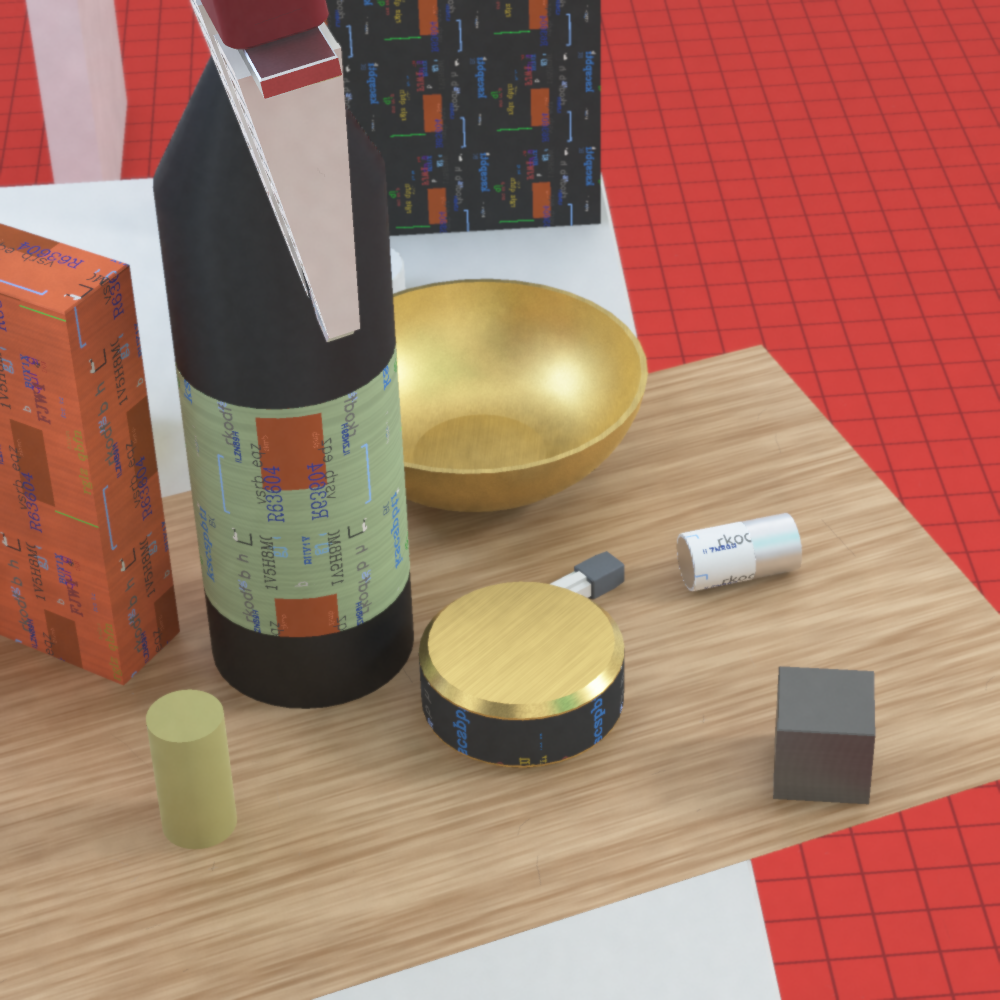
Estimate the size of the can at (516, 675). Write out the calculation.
True size ≈ 8.3 cm
Opposite edges: (420, 675), (623, 675)
Size in the image = 623 − 420 = 203 px
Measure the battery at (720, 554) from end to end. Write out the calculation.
True size ≈ 5.4 cm
Opposite edges: (678, 563), (799, 539)
Size in the image = √((799 − 678)² + (563 − 539)²) = 123 px
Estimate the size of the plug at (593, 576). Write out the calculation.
True size ≈ 2.7 cm
Opposite edges: (569, 589), (622, 563)
Size in the image = √((622 − 569)² + (589 − 563)²) = 59 px
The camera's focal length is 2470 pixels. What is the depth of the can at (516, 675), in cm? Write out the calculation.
Depth = focal length × true size / size in the image = 2470 × 8.3 / 203 = 101.0 cm
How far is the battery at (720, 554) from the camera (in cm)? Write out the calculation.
Depth = focal length × true size / size in the image = 2470 × 5.4 / 123 = 108.4 cm
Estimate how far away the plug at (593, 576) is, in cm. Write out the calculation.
Depth = focal length × true size / size in the image = 2470 × 2.7 / 59 = 113.0 cm
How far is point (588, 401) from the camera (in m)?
1.18
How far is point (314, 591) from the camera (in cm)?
100.2
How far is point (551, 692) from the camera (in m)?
0.99
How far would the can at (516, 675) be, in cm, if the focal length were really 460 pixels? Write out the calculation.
Depth = focal length × true size / size in the image = 460 × 8.3 / 203 = 18.8 cm
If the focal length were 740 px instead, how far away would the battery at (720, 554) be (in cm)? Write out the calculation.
Depth = focal length × true size / size in the image = 740 × 5.4 / 123 = 32.5 cm
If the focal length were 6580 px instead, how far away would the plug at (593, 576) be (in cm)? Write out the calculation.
Depth = focal length × true size / size in the image = 6580 × 2.7 / 59 = 301.1 cm
